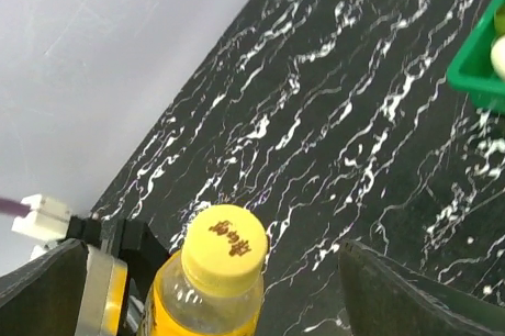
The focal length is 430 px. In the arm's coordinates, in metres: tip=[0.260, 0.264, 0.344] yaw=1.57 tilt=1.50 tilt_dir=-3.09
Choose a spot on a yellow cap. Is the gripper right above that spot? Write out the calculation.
Yellow cap: pixel (226, 244)
Going straight down, the gripper lands at: (219, 256)
Offset right in the picture ~ 0.002 m
Offset up in the picture ~ 0.005 m
Picture right, in the arm's axes = (cos(yaw), sin(yaw)) = (cos(1.57), sin(1.57)) = (0.001, 1.000)
Picture up, in the arm's axes = (-sin(yaw), cos(yaw)) = (-1.000, 0.001)
Move = offset right * picture right + offset up * picture up = 0.002 * (0.001, 1.000) + 0.005 * (-1.000, 0.001) = (-0.005, 0.002) m
Goal = tip + move = (0.260, 0.264) + (-0.005, 0.002) = (0.255, 0.266) m
Length of the move = sqrt((-0.005)**2 + 0.002**2) = 0.005 m
Lined up (within 0.02 m)? 0.005 < 0.02, so yes
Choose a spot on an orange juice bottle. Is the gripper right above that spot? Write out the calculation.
Orange juice bottle: pixel (206, 293)
Going straight down, the gripper lands at: (219, 256)
Offset right in the picture ~ -0.015 m
Offset up in the picture ~ -0.005 m
Picture right, in the arm's axes = (cos(yaw), sin(yaw)) = (cos(1.57), sin(1.57)) = (0.001, 1.000)
Picture up, in the arm's axes = (-sin(yaw), cos(yaw)) = (-1.000, 0.001)
Move = offset right * picture right + offset up * picture up = -0.015 * (0.001, 1.000) + (-0.005) * (-1.000, 0.001) = (0.005, -0.015) m
Goal = tip + move = (0.260, 0.264) + (0.005, -0.015) = (0.265, 0.249) m
Length of the move = sqrt(0.005**2 + (-0.015)**2) = 0.016 m
Lined up (within 0.02 m)? 0.016 < 0.02, so yes
